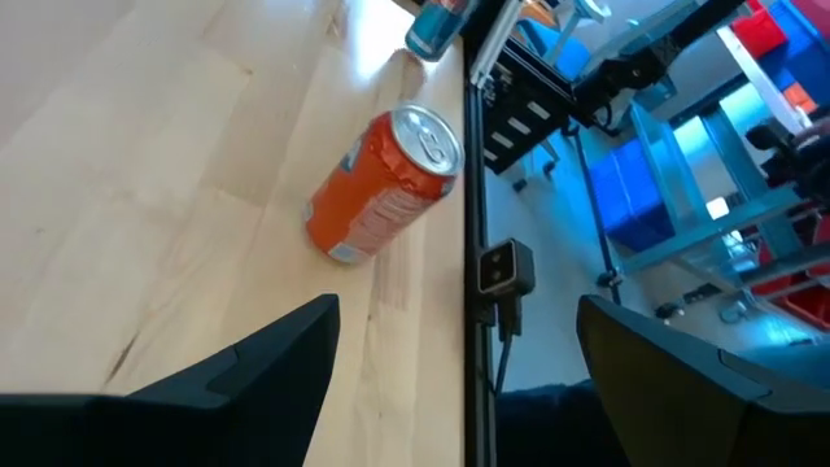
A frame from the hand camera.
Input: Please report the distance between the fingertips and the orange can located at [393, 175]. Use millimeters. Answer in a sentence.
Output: The gap between the jaw tips and the orange can located at [393, 175] is about 147 mm.
